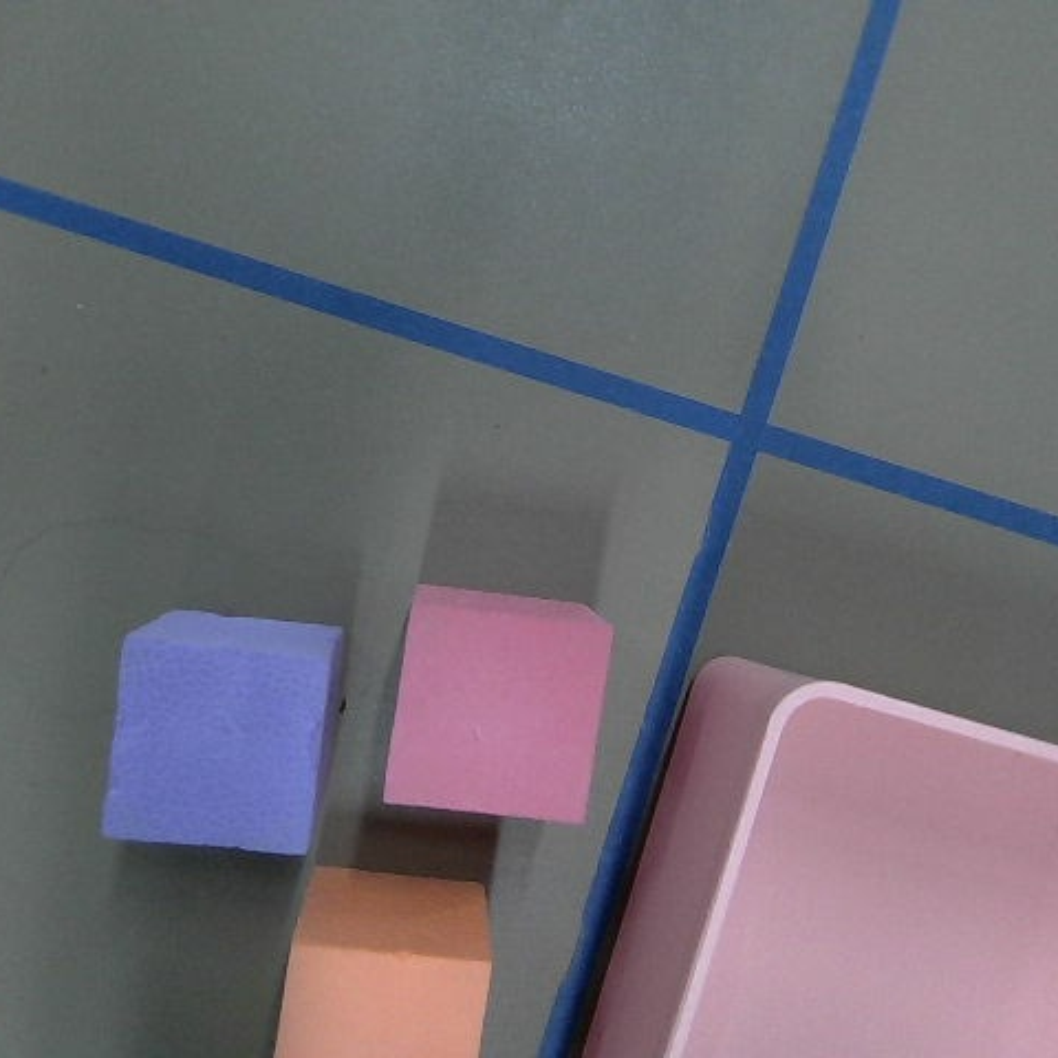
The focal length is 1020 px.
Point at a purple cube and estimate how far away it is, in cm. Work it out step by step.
Pixel: (225, 726)
Edge pixels: (206, 844), (233, 618)
Size in the image = √((233 − 206)² + (844 − 618)²) = 228 px
True size ≈ 7.0 cm
Depth = focal length × true size / size in the image = 1020 × 7.0 / 228 = 31.3 cm
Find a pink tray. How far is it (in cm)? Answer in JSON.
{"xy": [942, 884], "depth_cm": 36.4}
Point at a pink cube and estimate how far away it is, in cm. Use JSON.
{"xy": [494, 699], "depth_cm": 29.6}
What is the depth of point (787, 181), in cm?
35.5
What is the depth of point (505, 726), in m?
0.296
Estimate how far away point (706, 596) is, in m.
0.359
